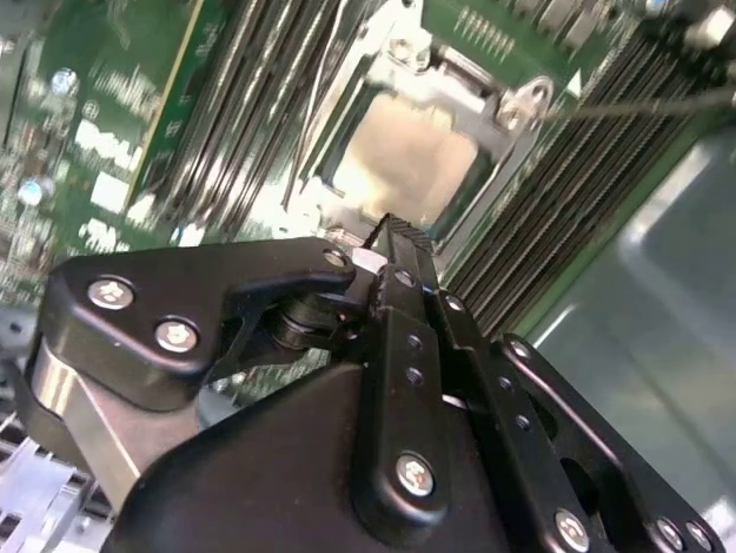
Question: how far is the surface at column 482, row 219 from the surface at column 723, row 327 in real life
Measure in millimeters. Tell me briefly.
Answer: About 87 millimeters.

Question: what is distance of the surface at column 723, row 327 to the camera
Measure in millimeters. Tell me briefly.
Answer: Close to 137 millimeters.

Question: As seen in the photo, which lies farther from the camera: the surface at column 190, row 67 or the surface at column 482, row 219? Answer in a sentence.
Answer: I think the surface at column 482, row 219.

